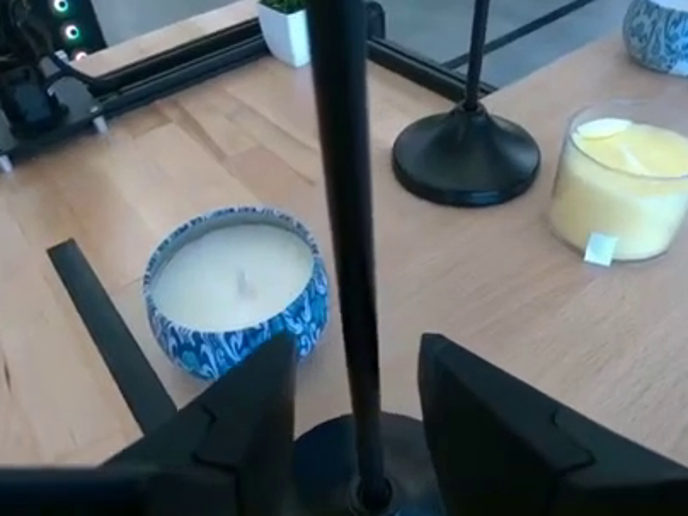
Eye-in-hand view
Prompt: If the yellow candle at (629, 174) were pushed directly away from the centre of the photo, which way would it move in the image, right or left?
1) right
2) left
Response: 1

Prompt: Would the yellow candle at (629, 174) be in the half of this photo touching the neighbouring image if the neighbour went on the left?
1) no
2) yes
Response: 1

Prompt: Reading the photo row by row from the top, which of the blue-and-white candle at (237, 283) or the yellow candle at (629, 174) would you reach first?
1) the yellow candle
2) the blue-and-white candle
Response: 1

